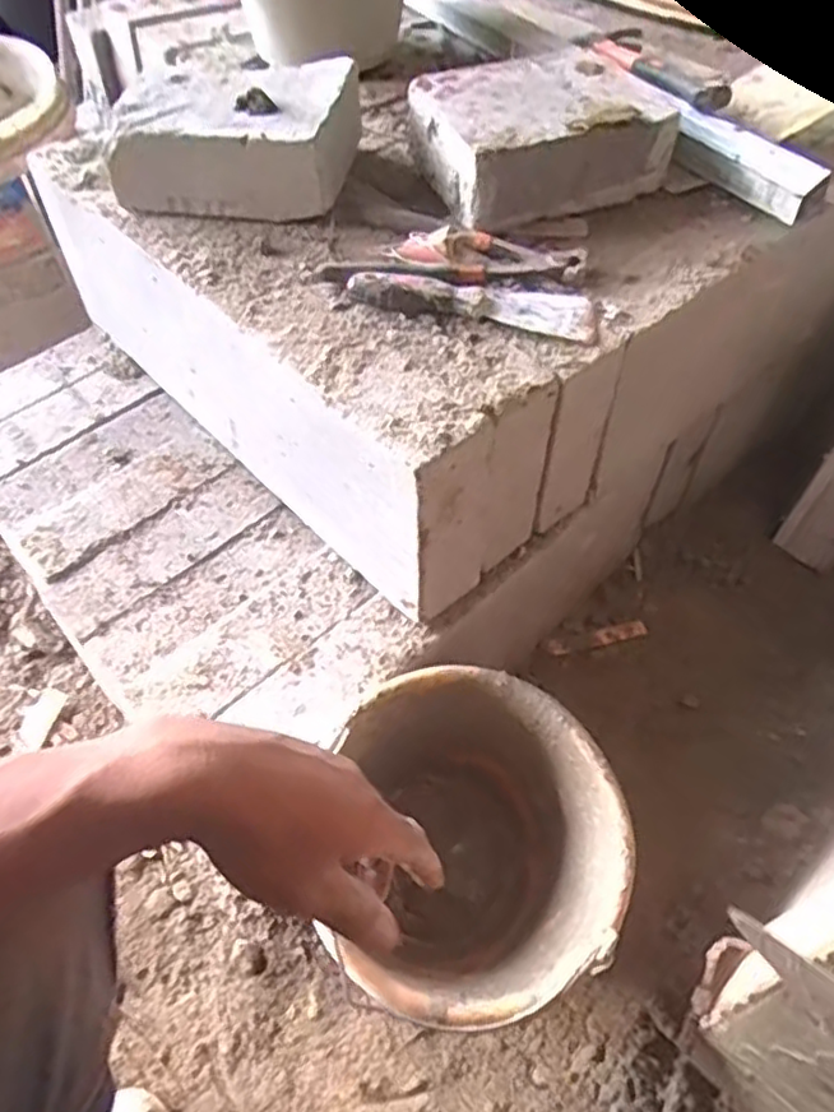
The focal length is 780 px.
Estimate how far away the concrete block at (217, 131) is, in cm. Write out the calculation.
Edges: (105, 150), (360, 139)
Physical span ≈ 23.0 cm
Span in pixels = √((360 - 105)² + (150 - 139)²) = 255 px
Distance = focal length × physical span / span in pixels = 780 × 23.0 / 255 = 70.4 cm
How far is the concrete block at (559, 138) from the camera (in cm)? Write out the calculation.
Edges: (414, 159), (677, 111)
Physical span ≈ 24.4 cm
Span in pixels = √((677 - 414)² + (159 - 111)²) = 267 px
Distance = focal length × physical span / span in pixels = 780 × 24.4 / 267 = 71.3 cm
